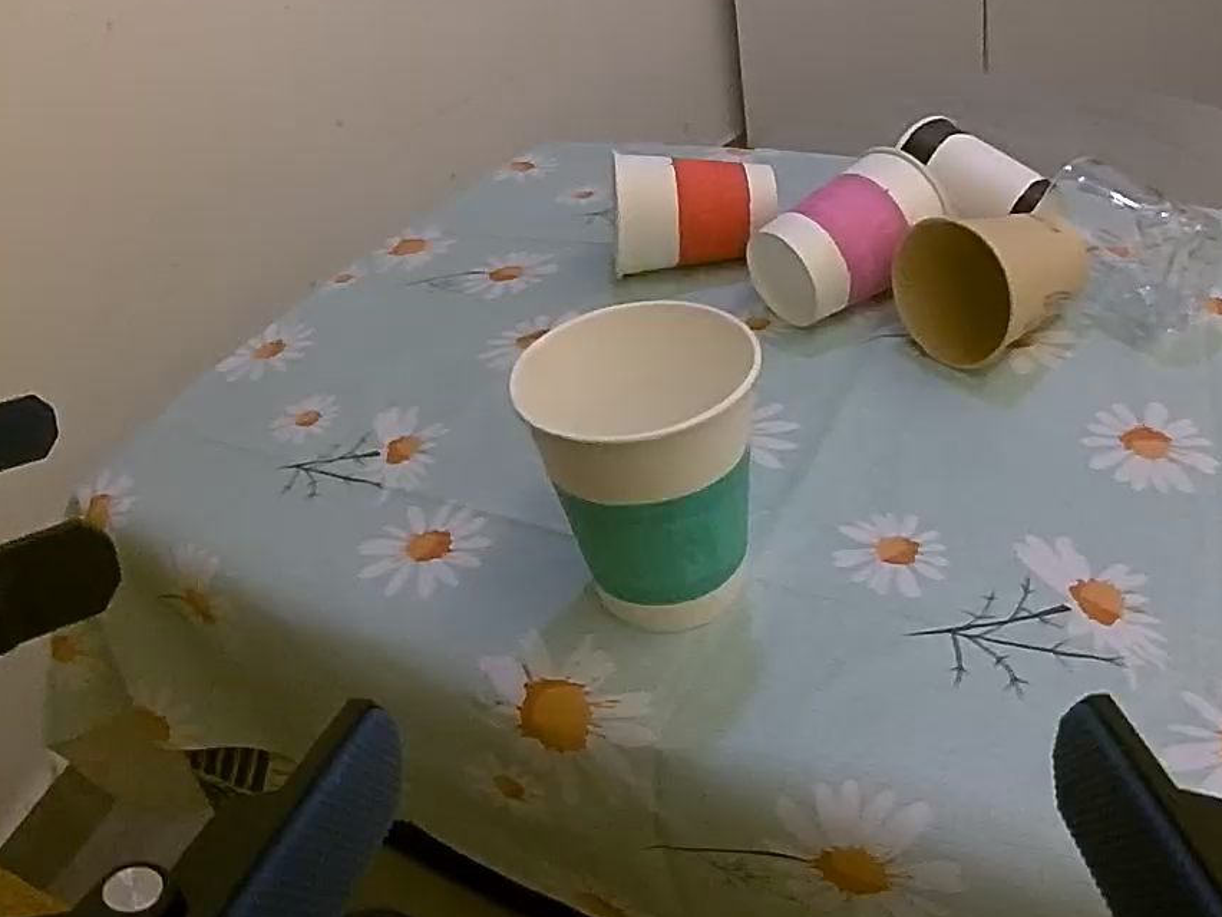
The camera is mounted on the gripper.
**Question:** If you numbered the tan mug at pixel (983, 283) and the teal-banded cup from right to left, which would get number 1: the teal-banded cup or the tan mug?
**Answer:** the tan mug

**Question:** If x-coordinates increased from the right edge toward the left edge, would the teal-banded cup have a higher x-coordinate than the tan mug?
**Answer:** yes

